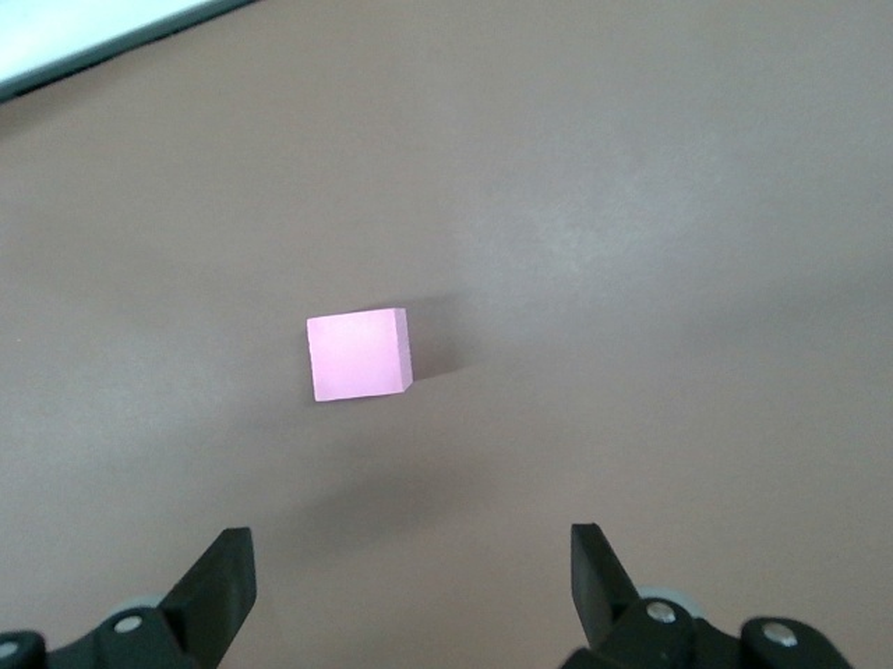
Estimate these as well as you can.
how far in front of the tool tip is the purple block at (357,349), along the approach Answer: Roughly 0.213 meters.
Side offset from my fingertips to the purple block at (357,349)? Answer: Left: 0.050 meters.
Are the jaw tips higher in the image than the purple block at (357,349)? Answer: No.
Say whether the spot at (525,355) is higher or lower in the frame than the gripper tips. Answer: Higher.
